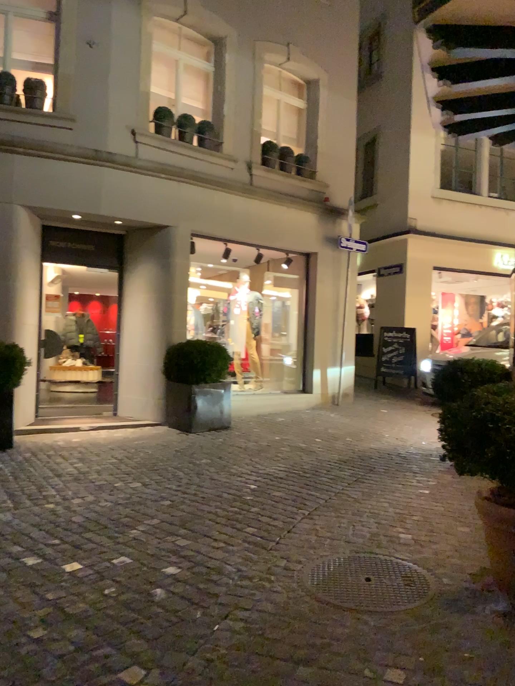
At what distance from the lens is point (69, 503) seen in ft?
13.2

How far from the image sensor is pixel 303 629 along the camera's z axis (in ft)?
8.08

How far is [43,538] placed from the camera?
338cm

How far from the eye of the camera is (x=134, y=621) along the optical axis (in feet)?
8.22

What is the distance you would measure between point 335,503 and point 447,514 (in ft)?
2.55

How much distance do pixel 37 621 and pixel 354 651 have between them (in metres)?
1.36

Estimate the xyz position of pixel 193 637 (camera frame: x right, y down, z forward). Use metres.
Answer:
(-0.27, 1.27, 2.39)

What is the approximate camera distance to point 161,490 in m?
4.39

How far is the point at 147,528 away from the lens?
3605 mm

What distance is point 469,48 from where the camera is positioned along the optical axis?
134 inches

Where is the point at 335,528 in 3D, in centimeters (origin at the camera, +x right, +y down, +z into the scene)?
(51, 124, 367)

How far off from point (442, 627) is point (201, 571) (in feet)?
4.02

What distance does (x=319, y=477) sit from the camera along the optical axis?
4.84 m

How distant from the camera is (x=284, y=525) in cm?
371

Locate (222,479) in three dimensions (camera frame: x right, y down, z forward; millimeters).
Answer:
(-281, 1200, 4734)
